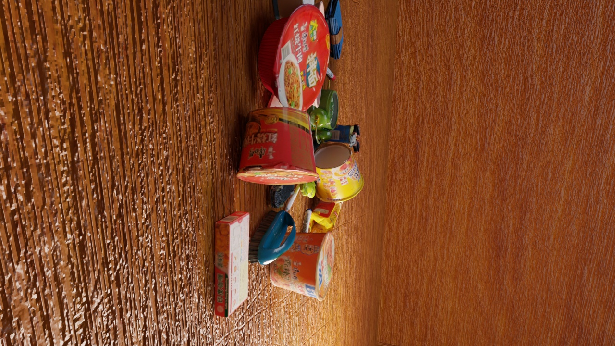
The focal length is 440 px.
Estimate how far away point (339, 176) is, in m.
1.127
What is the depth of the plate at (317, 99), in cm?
99.1
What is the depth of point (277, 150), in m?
0.690
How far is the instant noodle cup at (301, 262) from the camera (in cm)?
97.0
